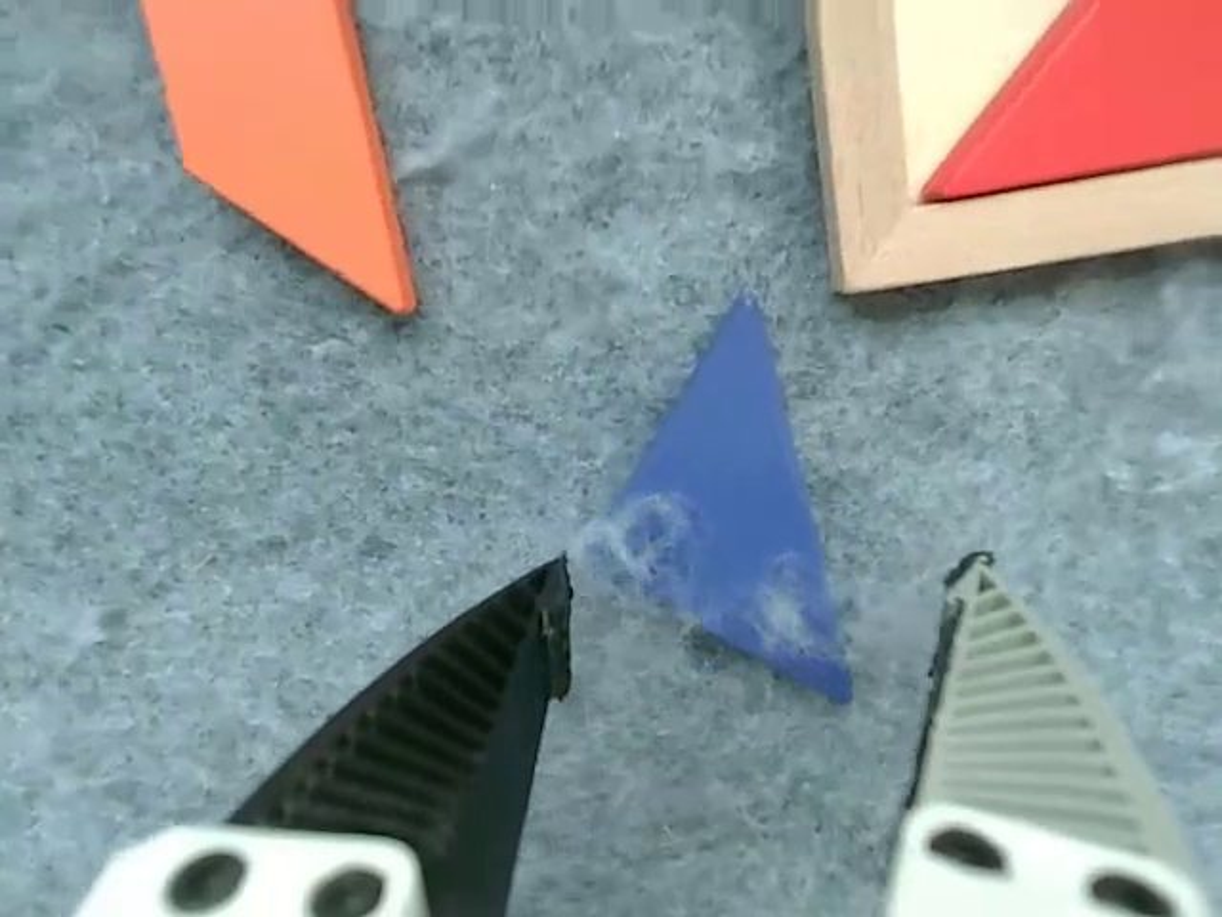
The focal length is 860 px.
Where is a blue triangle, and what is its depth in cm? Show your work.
Position in the image: (715, 505)
Edges: (625, 541), (806, 495)
Size in pixels = √((806 - 625)² + (541 - 495)²) = 187 px
Real size ≈ 2.9 cm
Distance from the camera = focal length × real size / size in pixels = 860 × 2.9 / 187 = 13.3 cm
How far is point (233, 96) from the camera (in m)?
0.113
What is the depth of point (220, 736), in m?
0.151
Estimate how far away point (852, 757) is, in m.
0.147
